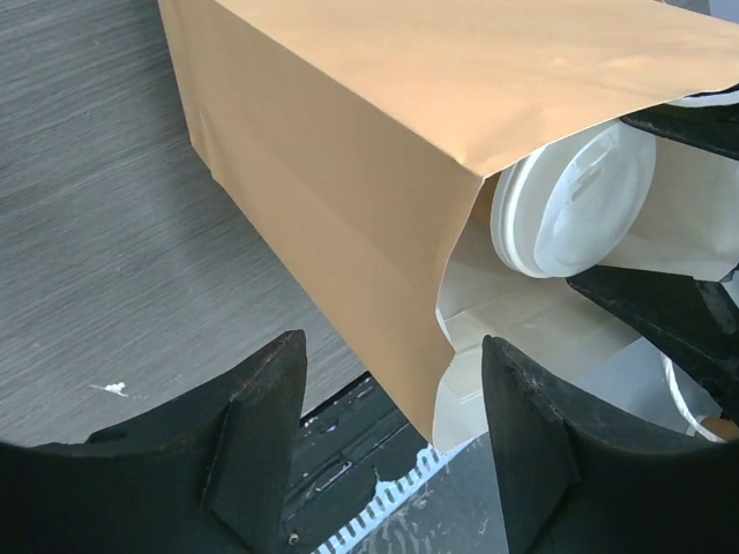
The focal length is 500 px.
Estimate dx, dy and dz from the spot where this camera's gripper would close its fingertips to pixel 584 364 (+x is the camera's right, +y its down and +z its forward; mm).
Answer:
(90, 20, 69)

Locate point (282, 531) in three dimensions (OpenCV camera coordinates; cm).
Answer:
(-6.9, 20.3, 39.9)

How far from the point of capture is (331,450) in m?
0.418

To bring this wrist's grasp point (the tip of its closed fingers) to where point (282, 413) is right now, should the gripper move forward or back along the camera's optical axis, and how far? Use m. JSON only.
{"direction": "back", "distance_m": 0.031}

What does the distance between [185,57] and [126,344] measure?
0.186 m

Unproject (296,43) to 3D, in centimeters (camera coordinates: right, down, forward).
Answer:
(-2.4, -7.6, 16.3)

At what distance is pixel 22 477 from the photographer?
0.142ft

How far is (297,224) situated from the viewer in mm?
211

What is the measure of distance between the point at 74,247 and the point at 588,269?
0.301m

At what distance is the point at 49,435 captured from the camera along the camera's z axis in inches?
12.73

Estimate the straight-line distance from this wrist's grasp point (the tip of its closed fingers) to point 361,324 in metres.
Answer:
0.039

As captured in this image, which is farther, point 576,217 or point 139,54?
point 139,54

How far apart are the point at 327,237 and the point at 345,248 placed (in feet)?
0.047

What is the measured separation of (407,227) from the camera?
13.5 cm

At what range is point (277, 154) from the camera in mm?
200

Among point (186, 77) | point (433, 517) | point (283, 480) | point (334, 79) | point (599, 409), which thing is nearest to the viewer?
point (599, 409)

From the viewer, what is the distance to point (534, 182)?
19.8 cm

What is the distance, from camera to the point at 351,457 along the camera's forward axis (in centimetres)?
42.8

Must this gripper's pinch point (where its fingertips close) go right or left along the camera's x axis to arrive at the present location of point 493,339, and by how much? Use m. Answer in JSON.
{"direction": "right", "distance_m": 0.027}

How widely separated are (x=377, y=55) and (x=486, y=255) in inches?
5.32

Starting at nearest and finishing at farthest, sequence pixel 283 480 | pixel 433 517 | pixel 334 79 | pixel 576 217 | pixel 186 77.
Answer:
1. pixel 283 480
2. pixel 334 79
3. pixel 576 217
4. pixel 186 77
5. pixel 433 517

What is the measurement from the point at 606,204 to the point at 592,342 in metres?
0.064

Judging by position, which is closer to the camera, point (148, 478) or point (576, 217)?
point (148, 478)

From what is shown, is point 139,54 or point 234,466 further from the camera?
point 139,54

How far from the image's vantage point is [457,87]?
13.5cm

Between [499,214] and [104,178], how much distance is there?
0.825ft

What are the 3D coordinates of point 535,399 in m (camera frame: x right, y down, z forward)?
(0.030, 0.022, 0.089)
